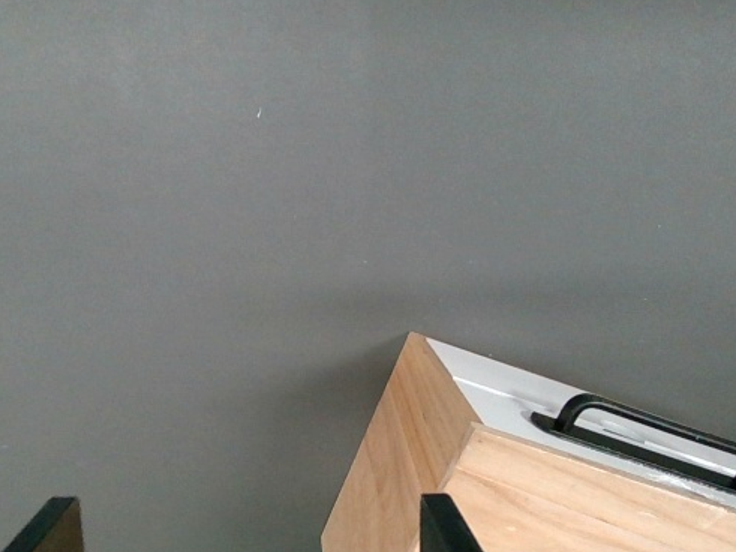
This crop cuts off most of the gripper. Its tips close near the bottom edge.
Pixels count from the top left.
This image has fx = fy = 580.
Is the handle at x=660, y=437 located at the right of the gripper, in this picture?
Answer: yes
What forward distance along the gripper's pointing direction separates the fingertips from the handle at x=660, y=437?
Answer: 12 inches forward.
